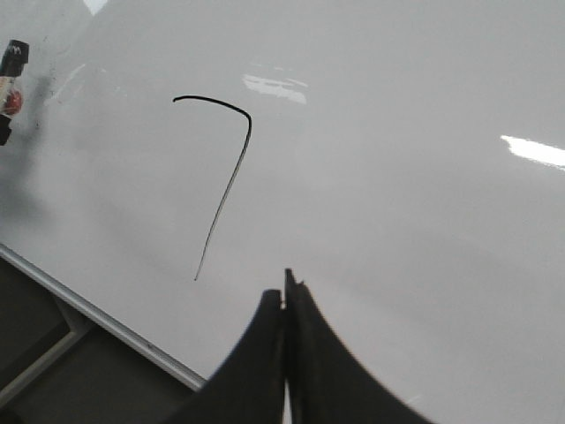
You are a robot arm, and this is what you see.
Checking: how far is the whiteboard at pixel <397, 203> from the spot at pixel <39, 339>, in cm? Just the number.
111.4
Checking: how far is the spot at pixel <327, 106> from the spot at pixel <514, 265>, in cm? Just the number.
18.5
Checking: how far is the spot at pixel <404, 62> from the spot at pixel <16, 203>, in cm? Just the number.
52.2
Checking: how far is the spot at pixel <439, 96> from the spot at pixel <313, 363>, in cm? Just the number.
29.0
What's the distance to the whiteboard at pixel <397, 203> from the camera position, in cm? Just the number.
33.9
Determine whether the spot at pixel <327, 106> is positioned at a distance of less than 20 centimetres from the camera. True or false?
False.
How far is the spot at pixel <404, 62> from where the picture was taken, in cm? Just the number.
33.4
